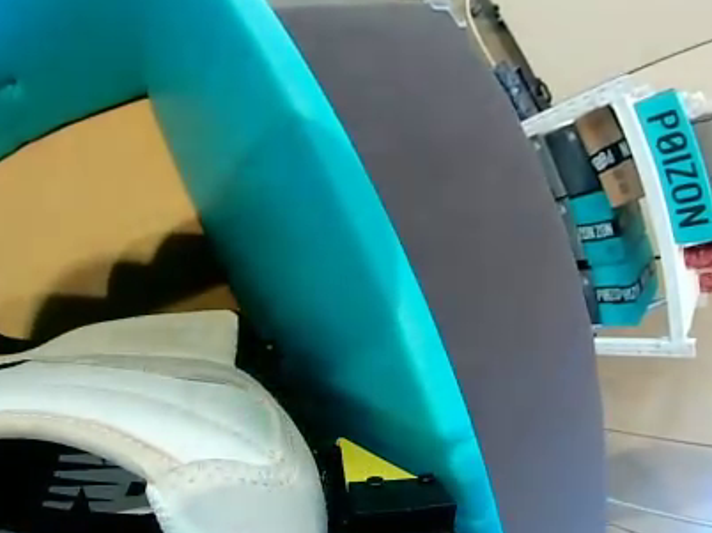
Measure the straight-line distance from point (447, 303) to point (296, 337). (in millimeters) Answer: around 154 millimeters
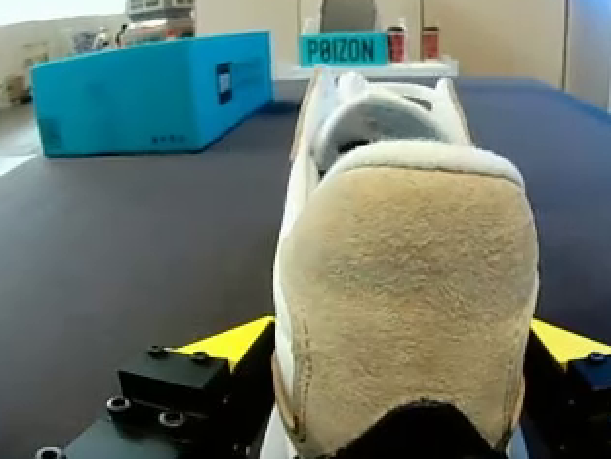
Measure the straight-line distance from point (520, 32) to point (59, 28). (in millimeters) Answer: around 5891 millimeters
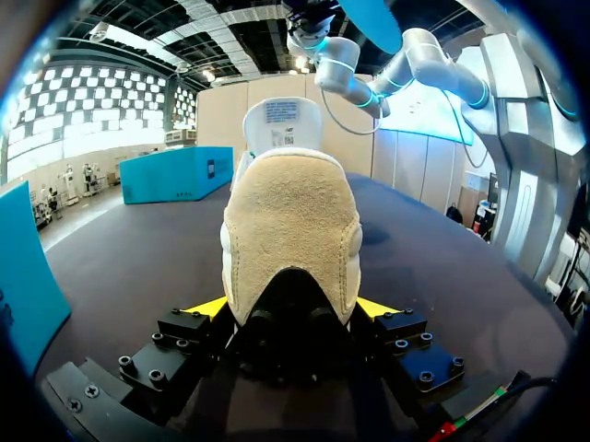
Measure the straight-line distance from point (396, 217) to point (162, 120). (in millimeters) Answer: around 7054 millimeters
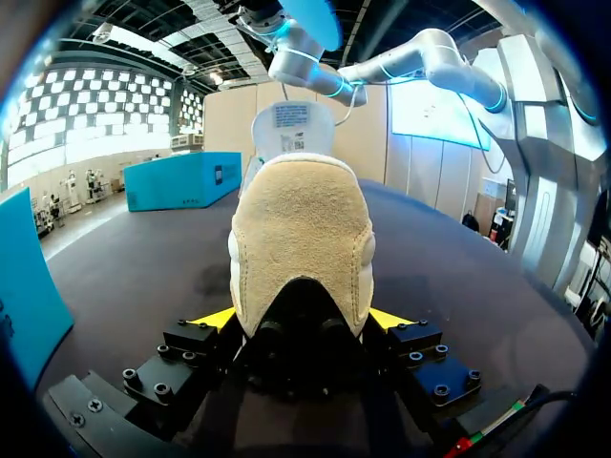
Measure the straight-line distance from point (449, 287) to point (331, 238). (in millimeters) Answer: around 199 millimeters
